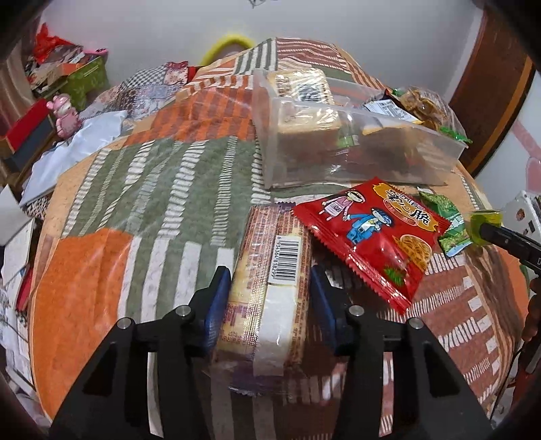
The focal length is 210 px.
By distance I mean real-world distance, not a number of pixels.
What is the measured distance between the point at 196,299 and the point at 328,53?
0.663m

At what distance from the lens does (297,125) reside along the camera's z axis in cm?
13.3

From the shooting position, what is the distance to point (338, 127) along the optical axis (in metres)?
0.140

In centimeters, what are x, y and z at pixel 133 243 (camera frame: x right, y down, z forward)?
(-10.2, 1.8, 12.9)

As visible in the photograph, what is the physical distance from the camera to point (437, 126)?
0.518 feet

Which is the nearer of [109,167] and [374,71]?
[109,167]

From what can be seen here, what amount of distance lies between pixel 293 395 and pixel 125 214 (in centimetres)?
17.6

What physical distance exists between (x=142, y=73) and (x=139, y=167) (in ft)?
2.796

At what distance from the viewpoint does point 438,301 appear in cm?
11.7

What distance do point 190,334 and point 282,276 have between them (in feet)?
0.180

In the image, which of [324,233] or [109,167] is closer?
[324,233]

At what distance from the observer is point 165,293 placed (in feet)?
0.375

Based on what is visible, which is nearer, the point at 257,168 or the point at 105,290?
the point at 105,290

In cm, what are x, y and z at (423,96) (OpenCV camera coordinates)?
(18.9, -15.1, 17.1)

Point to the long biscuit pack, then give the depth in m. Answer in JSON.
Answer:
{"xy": [270, 270], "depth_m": 0.107}

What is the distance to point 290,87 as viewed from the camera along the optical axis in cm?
15.4

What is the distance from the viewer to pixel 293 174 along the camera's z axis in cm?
17.2

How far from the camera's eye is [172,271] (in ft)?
0.408
